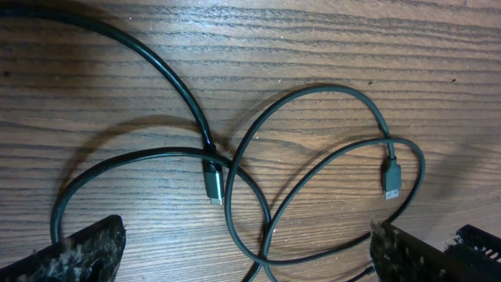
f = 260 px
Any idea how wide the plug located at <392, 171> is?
Maybe 0.017 m.

